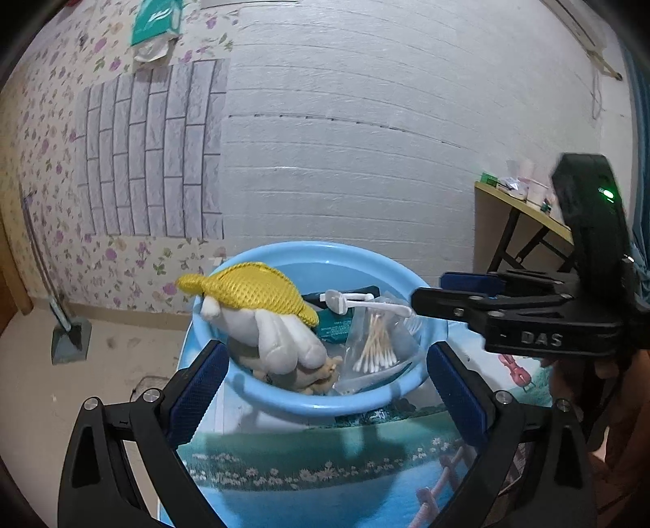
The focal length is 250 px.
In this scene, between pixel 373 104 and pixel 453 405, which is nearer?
pixel 453 405

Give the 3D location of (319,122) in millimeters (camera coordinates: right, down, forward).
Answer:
(-22, -432, 626)

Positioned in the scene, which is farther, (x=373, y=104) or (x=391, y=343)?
(x=373, y=104)

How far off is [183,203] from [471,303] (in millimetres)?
825

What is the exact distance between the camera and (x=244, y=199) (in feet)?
2.368

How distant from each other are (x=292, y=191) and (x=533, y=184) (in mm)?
768

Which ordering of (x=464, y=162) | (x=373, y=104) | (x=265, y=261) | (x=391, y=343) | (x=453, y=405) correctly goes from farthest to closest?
(x=464, y=162) > (x=373, y=104) > (x=265, y=261) > (x=391, y=343) > (x=453, y=405)

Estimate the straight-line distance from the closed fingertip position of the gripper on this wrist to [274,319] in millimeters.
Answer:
40

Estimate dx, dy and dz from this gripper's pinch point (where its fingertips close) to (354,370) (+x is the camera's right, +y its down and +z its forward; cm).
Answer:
(2.4, 5.0, 7.1)

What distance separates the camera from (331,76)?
55.1cm

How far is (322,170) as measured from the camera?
0.708 m

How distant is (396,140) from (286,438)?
787 millimetres

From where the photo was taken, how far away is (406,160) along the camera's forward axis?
717mm

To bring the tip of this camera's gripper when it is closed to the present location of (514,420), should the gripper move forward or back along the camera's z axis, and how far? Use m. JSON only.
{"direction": "back", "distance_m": 0.082}

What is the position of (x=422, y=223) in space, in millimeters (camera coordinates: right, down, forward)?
(346, -175, 847)

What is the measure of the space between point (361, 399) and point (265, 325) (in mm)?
77

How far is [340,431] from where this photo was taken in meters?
0.208

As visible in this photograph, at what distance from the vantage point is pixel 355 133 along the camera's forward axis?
0.656m

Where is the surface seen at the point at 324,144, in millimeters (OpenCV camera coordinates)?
(-6, -374, 667)

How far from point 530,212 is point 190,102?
1.054m

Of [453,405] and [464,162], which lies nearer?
[453,405]

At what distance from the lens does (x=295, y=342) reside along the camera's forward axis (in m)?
0.151

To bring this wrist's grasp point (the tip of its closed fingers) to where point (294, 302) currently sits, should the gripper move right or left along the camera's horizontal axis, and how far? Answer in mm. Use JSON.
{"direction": "left", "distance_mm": 24}

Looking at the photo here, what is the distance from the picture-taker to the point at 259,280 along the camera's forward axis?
0.175 metres

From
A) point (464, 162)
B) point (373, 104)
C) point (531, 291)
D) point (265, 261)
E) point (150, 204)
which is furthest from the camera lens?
point (464, 162)

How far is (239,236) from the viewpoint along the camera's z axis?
2.576 ft

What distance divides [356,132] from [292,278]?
21.46 inches
